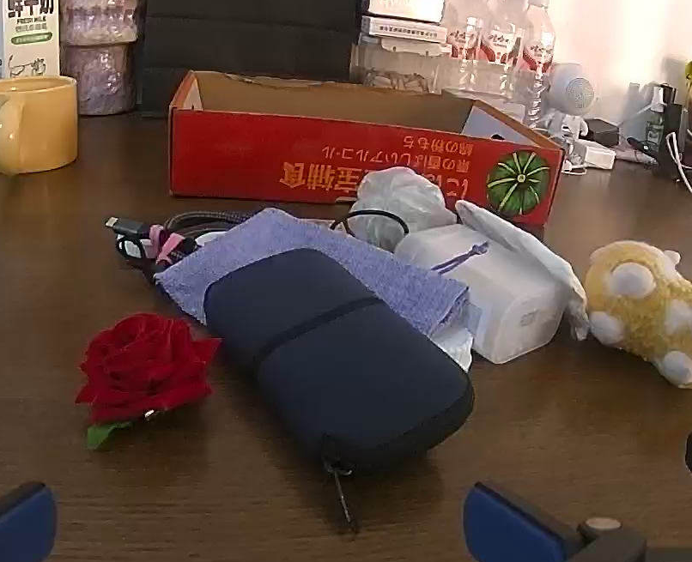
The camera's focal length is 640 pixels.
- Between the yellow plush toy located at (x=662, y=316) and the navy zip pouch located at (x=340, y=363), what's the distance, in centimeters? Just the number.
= 19.6
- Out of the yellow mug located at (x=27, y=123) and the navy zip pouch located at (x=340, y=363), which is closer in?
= navy zip pouch
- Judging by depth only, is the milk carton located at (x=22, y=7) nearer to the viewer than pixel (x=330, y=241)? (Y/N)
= N
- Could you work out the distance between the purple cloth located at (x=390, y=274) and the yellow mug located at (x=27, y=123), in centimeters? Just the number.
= 36.2
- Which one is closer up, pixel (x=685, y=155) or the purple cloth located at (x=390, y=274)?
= purple cloth located at (x=390, y=274)
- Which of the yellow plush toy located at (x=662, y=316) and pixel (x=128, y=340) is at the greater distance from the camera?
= yellow plush toy located at (x=662, y=316)
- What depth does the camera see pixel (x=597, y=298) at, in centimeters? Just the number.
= 34.7
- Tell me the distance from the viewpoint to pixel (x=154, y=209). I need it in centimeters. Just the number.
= 46.7
